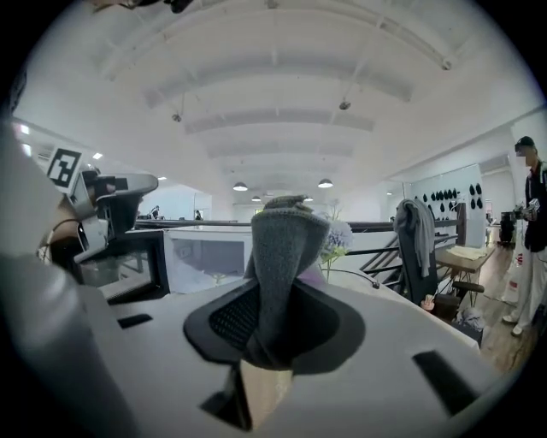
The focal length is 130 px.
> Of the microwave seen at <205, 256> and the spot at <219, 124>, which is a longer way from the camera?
The spot at <219, 124>.
